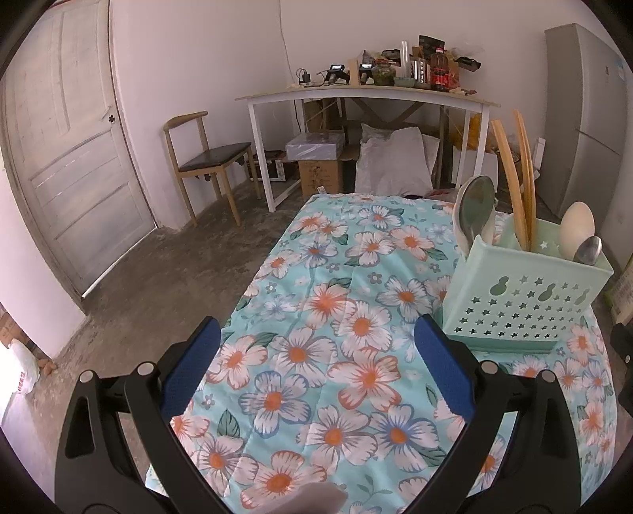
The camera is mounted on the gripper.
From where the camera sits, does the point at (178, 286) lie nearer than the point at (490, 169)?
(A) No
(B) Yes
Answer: (B) Yes
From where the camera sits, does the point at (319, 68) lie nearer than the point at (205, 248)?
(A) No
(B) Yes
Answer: (A) No
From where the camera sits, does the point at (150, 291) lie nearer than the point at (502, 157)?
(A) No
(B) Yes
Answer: (A) No
